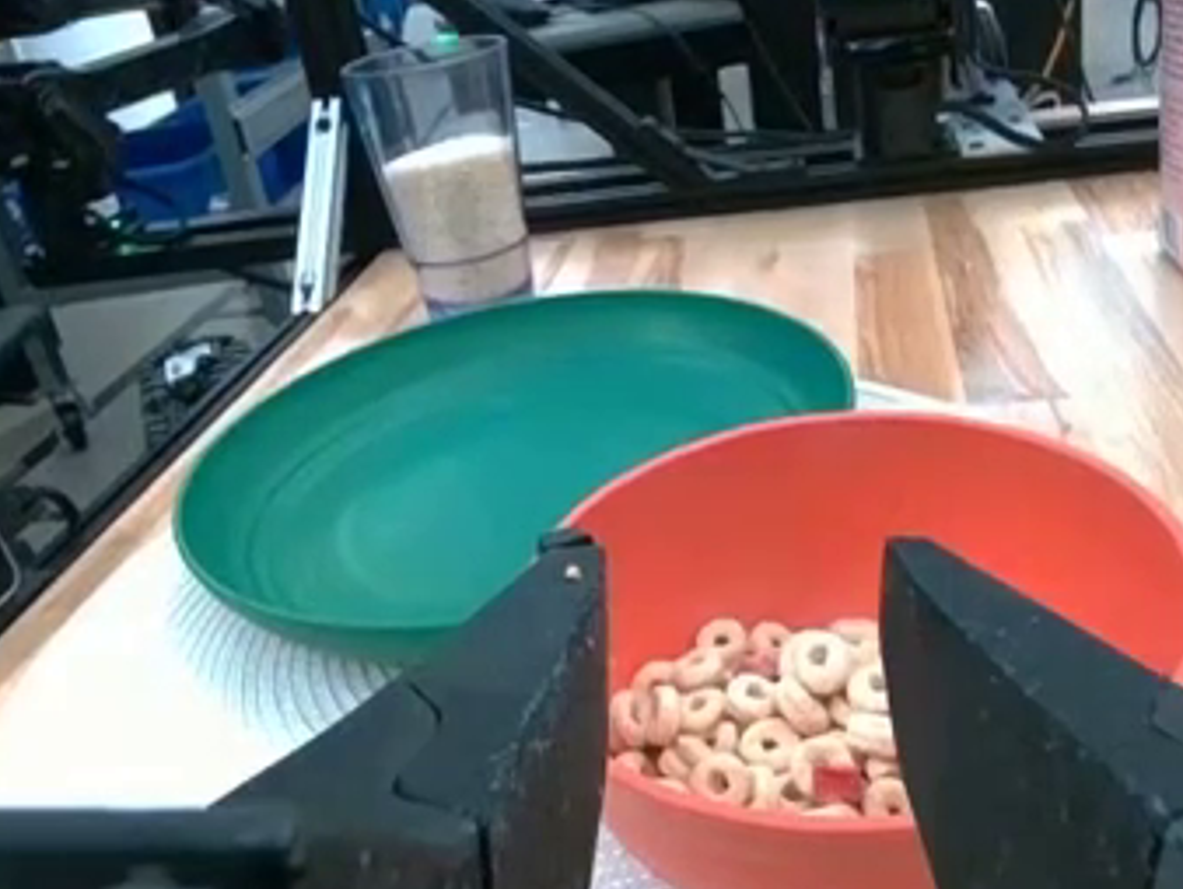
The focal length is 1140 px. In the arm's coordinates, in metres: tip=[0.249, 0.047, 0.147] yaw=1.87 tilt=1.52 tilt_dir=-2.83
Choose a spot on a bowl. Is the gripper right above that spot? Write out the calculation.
Bowl: pixel (740, 530)
Spot straight below the gripper: below the picture
Gap right in the picture ≈ 0.002 m
Gap up in the picture ≈ 0.186 m
Picture right, in the arm's axes = (cos(yaw), sin(yaw)) = (cos(1.87), sin(1.87)) = (-0.295, 0.956)
Picture up, in the arm's axes = (-sin(yaw), cos(yaw)) = (-0.956, -0.295)
Move = gap right × picture right + gap up × picture up = 0.002 × (-0.295, 0.956) + 0.186 × (-0.956, -0.295) = (-0.178, -0.053) m
Goal = tip + move = (0.249, 0.047) + (-0.178, -0.053) = (0.071, -0.006) m
Length of the move = √((-0.178)² + (-0.053)²) = 0.186 m
Lined up (within 0.02 m)? 0.186 ≥ 0.02, so no
